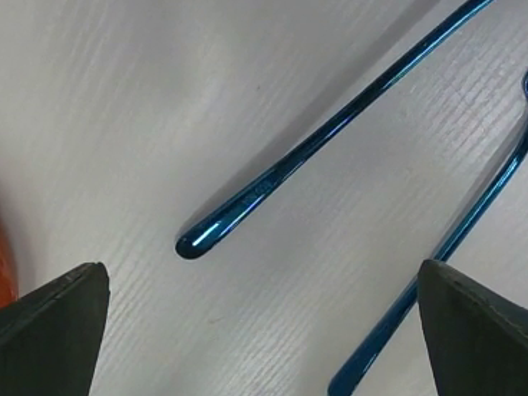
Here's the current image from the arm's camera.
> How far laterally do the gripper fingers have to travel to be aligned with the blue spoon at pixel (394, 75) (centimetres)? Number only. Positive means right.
4.3
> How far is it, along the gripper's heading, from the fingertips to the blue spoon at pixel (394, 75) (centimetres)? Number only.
6.8
